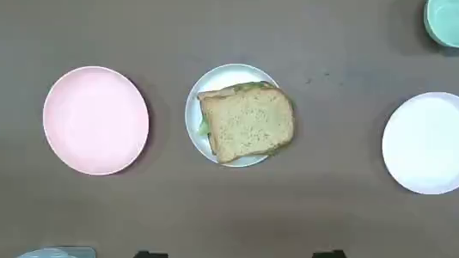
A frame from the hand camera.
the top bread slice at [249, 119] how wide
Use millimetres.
Approx. 141 millimetres.
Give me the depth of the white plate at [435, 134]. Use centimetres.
Approx. 60 centimetres.
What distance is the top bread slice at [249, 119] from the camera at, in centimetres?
Approx. 56 centimetres.
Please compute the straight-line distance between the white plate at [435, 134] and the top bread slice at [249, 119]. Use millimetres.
Approx. 339 millimetres.
